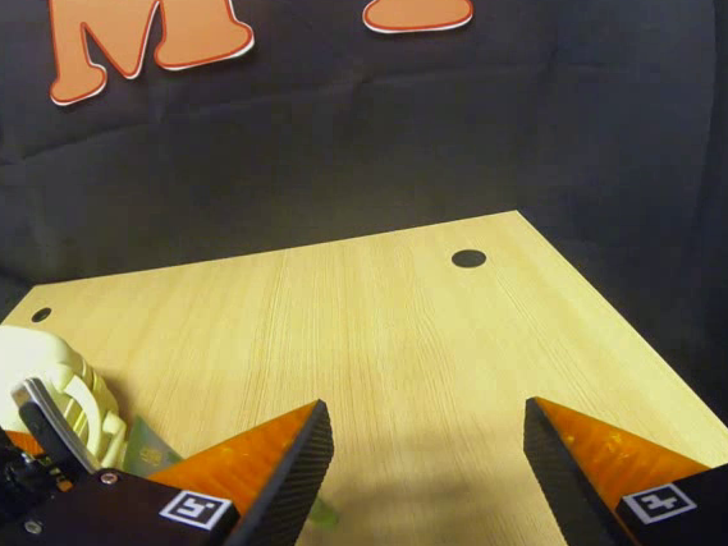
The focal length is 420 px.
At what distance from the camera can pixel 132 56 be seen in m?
0.462

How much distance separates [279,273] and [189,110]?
1.081 feet

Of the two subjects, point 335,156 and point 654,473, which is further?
point 335,156

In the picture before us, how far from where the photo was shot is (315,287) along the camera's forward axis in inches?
24.63

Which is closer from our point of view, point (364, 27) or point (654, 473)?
point (654, 473)

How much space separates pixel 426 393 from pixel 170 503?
14.28 inches

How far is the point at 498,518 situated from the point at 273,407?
0.861 feet

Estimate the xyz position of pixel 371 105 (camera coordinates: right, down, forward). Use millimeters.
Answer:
(7, -286, 578)

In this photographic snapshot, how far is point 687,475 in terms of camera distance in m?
0.072

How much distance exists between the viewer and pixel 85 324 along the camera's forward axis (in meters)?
0.618

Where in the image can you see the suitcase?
(18,370)

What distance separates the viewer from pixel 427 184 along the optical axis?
693 mm

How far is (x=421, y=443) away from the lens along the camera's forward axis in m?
0.359

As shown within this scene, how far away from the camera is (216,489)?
9.4cm

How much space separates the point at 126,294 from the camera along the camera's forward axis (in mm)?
688

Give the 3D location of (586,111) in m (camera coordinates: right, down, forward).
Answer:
(0.394, -0.322, 0.607)

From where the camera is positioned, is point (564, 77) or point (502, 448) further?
point (564, 77)

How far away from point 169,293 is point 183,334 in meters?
0.143
